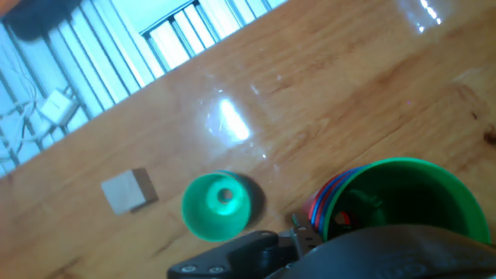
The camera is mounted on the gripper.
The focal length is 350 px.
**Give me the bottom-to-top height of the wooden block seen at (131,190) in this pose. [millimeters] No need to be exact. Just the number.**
53

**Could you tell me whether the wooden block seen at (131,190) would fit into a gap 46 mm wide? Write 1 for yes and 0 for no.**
0

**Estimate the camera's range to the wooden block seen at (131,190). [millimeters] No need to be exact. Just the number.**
482

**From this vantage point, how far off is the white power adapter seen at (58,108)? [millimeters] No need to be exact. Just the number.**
518

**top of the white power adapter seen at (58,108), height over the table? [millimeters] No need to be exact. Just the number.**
25

